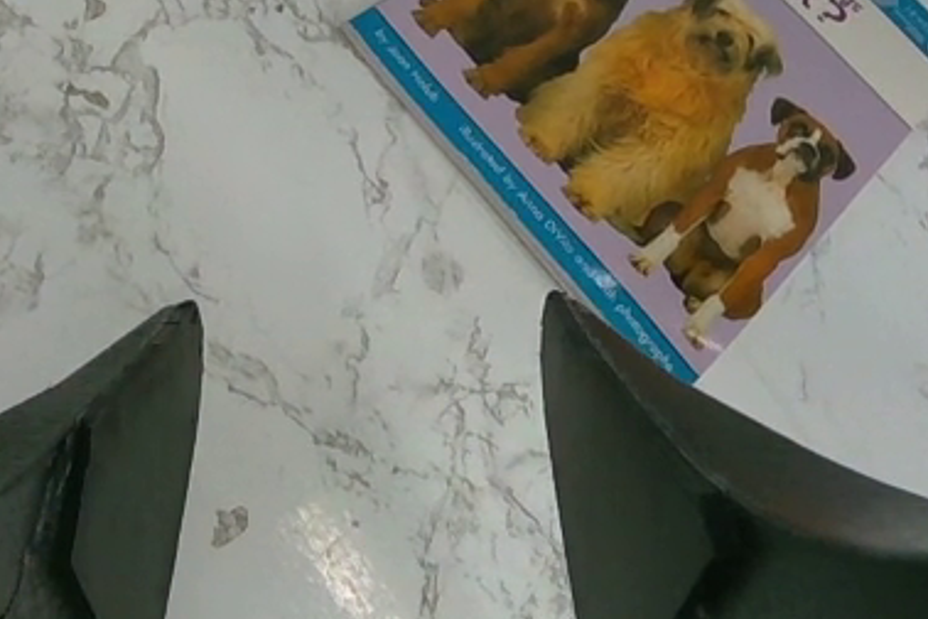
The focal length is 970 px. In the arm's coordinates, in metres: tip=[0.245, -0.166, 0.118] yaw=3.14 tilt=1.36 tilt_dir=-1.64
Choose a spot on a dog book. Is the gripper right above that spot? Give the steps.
Dog book: pixel (673, 67)
Where the gripper would land: (240, 468)
Gap right in the picture ≈ 0.144 m
Gap up in the picture ≈ 0.146 m
Picture right, in the arm's axes = (cos(yaw), sin(yaw)) = (cos(3.14), sin(3.14)) = (-1.000, 0.002)
Picture up, in the arm's axes = (-sin(yaw), cos(yaw)) = (-0.002, -1.000)
Move = gap right × picture right + gap up × picture up = 0.144 × (-1.000, 0.002) + 0.146 × (-0.002, -1.000) = (-0.144, -0.146) m
New position = tip + move = (0.245, -0.166) + (-0.144, -0.146) = (0.101, -0.312) m
Distance to move = √((-0.144)² + (-0.146)²) = 0.205 m
Lined up (within 0.02 m)? 0.205 ≥ 0.02, so no
